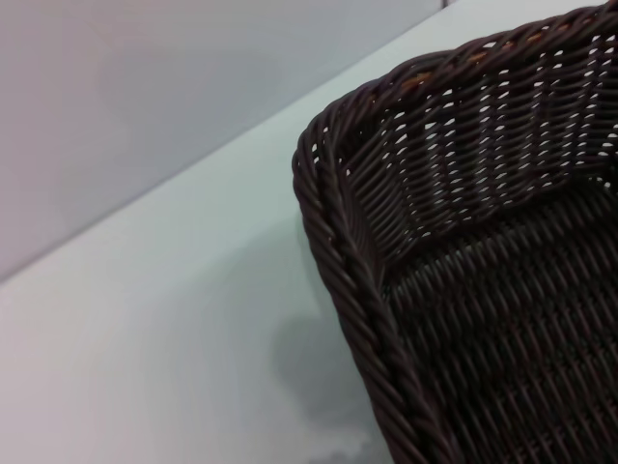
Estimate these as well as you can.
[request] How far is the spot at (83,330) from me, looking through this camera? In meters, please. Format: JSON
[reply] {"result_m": 0.402}
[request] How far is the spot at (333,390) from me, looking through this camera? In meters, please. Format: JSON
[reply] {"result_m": 0.353}
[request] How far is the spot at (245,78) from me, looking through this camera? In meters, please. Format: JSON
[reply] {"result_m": 0.404}
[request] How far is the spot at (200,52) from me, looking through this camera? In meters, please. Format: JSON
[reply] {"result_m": 0.369}
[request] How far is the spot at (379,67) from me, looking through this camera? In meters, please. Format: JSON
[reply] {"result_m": 0.441}
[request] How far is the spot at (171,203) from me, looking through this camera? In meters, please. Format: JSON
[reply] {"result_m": 0.435}
